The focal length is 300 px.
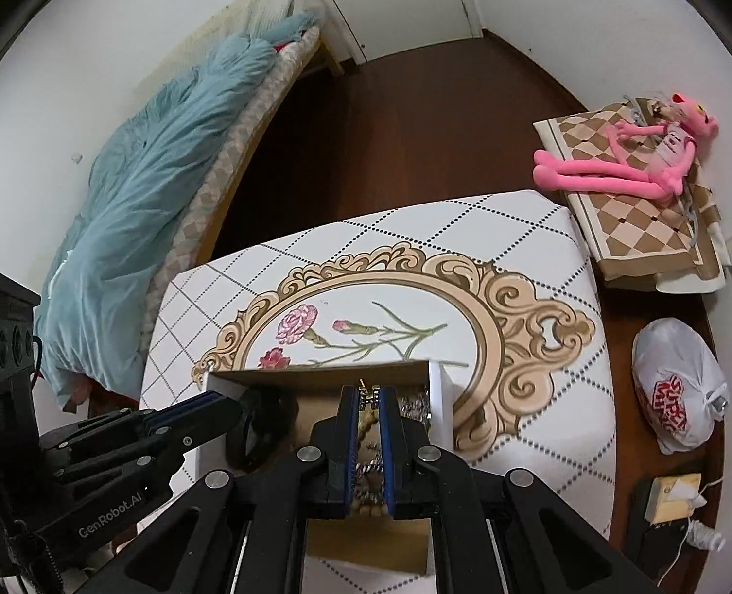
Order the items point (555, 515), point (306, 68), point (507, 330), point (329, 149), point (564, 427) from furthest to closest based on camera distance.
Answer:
point (306, 68) → point (329, 149) → point (507, 330) → point (564, 427) → point (555, 515)

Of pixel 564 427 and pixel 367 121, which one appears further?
pixel 367 121

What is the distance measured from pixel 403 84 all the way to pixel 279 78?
29.87 inches

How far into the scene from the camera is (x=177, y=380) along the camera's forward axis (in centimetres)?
32.6

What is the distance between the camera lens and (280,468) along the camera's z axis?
6.9 centimetres

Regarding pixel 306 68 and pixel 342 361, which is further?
pixel 306 68

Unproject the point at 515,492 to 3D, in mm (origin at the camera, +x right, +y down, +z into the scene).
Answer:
(38, 48, 57)

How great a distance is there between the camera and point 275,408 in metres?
0.226

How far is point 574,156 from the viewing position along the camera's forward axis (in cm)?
49.1

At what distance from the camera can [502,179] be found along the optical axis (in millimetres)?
827

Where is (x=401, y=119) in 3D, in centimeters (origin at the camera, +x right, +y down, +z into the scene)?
(15.4, -78.6, 115.2)

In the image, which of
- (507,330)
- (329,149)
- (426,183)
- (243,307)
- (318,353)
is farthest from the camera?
(329,149)

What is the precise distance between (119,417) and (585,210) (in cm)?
70.7

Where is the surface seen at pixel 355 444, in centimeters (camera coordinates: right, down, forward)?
(-0.3, 4.5, 8.4)

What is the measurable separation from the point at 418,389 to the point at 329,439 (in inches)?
5.30

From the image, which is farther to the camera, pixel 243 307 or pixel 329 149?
pixel 329 149

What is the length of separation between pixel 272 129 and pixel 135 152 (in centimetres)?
85.8

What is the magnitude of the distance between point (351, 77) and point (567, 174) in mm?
1727

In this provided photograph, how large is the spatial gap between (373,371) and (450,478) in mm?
107

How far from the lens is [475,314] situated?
0.732 ft

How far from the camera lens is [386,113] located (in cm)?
121.7

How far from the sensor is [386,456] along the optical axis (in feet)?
0.260

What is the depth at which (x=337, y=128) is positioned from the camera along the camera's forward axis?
130.2 centimetres
